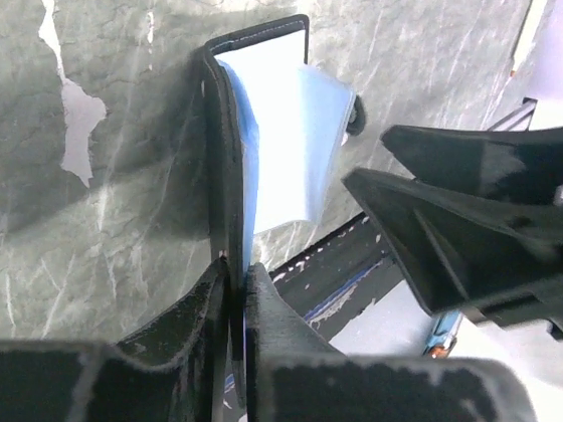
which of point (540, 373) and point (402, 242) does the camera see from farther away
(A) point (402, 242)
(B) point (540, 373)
(B) point (540, 373)

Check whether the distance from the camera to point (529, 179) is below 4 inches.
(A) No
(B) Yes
(A) No

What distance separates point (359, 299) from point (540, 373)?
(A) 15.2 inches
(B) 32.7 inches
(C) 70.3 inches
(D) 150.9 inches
(B) 32.7 inches

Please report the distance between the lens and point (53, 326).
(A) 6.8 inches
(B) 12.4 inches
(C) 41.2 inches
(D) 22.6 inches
(A) 6.8 inches

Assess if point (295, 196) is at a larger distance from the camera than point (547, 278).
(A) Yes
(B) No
(A) Yes

